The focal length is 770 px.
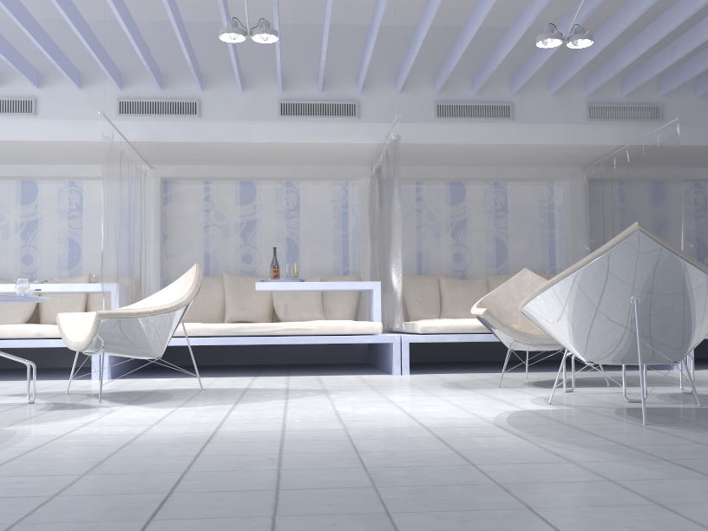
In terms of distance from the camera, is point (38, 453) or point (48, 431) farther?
point (48, 431)

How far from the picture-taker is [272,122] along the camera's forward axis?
6.84m

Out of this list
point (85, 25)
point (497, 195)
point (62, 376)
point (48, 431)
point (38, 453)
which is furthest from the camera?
point (497, 195)

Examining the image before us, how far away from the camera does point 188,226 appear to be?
7904 millimetres

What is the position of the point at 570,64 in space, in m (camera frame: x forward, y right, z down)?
(6.50, 1.82, -1.68)

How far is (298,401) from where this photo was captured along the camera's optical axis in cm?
386

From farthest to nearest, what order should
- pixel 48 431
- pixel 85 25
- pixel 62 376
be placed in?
pixel 62 376
pixel 85 25
pixel 48 431

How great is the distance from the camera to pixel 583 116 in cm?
707

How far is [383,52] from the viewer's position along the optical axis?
697 cm

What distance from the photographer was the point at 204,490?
177cm

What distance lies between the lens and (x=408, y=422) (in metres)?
2.96

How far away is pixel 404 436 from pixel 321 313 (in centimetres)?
491

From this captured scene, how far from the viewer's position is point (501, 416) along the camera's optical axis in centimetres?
312

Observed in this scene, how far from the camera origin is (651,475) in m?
1.90

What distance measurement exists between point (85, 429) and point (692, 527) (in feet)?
7.24

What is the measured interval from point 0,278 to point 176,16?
3.62m

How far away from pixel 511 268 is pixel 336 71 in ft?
9.22

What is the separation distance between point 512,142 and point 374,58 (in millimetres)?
1457

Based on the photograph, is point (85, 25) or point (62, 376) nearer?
point (85, 25)

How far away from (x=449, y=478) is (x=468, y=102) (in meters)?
5.52

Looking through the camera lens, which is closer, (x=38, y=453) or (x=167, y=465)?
(x=167, y=465)

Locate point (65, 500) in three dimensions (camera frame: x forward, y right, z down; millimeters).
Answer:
(1689, -638, 519)

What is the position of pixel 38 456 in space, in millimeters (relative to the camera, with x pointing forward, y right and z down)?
(2268, -936, 568)
